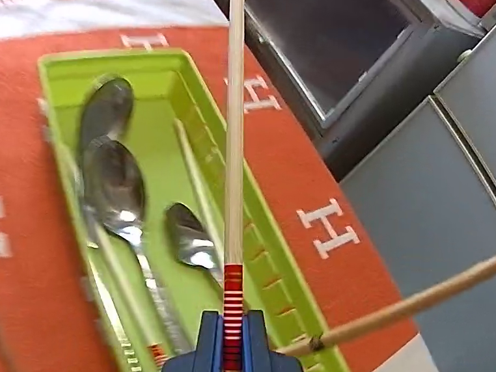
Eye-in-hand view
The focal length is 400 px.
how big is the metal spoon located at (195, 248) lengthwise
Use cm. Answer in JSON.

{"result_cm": 6.0}

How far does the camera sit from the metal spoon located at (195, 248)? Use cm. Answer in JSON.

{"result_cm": 25.8}

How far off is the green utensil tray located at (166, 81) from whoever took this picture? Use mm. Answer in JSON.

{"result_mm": 315}

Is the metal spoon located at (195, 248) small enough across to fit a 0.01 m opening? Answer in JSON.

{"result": false}

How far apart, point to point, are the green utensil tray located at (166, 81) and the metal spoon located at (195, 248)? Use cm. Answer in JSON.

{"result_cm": 14.6}

